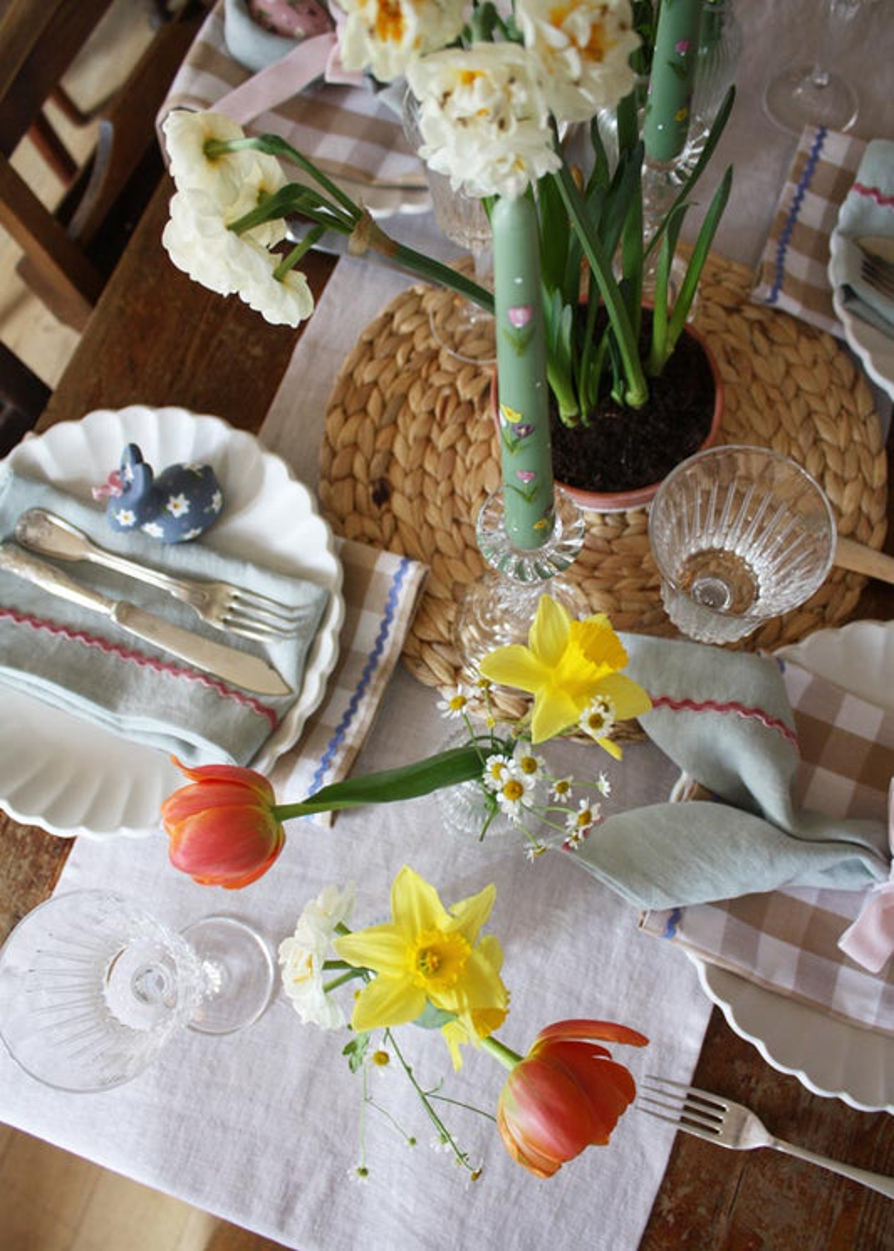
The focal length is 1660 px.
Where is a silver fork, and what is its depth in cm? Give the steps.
Pixel: (190, 592)
Opposite edges: (15, 525), (297, 629)
Apparent span = √((297 - 15)² + (629 - 525)²) = 301 px
Real span ≈ 18.2 cm
Distance = focal length · real span / apparent span = 1660 · 18.2 / 301 = 100.4 cm
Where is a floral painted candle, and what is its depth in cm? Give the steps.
Pixel: (522, 374)
Opposite edges: (512, 197), (532, 549)
Apparent span = √((532 - 512)² + (549 - 197)²) = 353 px
Real span ≈ 16.8 cm
Distance = focal length · real span / apparent span = 1660 · 16.8 / 353 = 79.0 cm
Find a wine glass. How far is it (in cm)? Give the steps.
Pixel: (467, 235)
Opposite edges: (410, 91), (480, 363)
Apparent span = √((480 - 410)² + (363 - 91)²) = 281 px
Real span ≈ 18.2 cm
Distance = focal length · real span / apparent span = 1660 · 18.2 / 281 = 107.5 cm
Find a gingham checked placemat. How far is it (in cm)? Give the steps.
Pixel: (354, 669)
Opposite edges: (314, 820), (395, 555)
Apparent span = √((395 - 314)² + (820 - 555)²) = 277 px
Real span ≈ 16.9 cm
Distance = focal length · real span / apparent span = 1660 · 16.9 / 277 = 101.3 cm
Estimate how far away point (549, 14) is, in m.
0.642
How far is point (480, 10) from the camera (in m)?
0.676
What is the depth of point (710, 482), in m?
0.985
